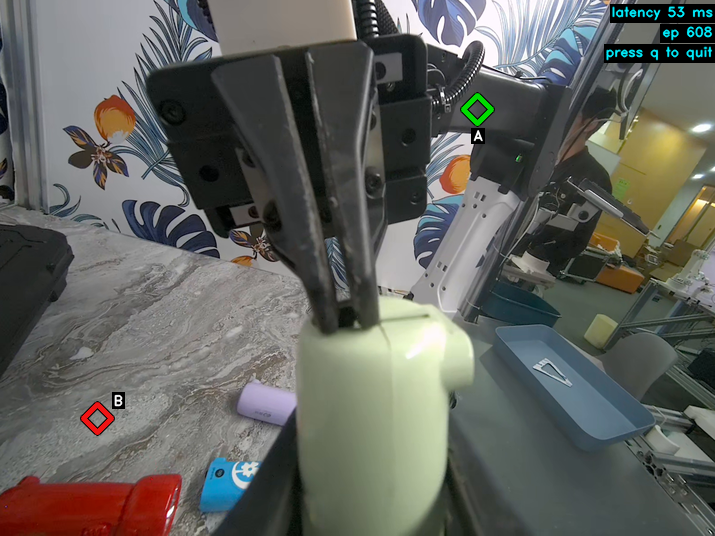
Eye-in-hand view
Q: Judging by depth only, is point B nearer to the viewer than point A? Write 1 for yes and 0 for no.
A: 0
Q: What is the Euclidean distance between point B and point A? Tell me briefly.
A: Estimated: 49.9 centimeters.
